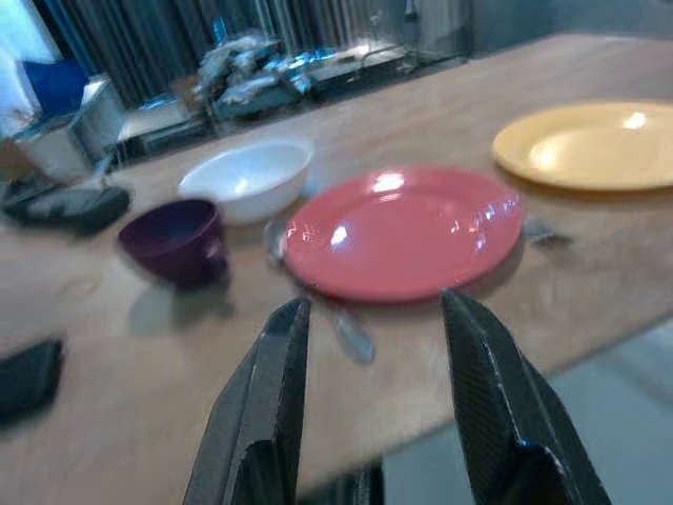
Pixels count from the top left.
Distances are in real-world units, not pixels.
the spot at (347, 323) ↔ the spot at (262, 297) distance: 9 cm
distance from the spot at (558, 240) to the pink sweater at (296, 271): not in this picture
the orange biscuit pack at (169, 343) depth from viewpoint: no orange biscuit pack visible
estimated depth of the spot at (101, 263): 49 cm
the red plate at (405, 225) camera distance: 40 cm
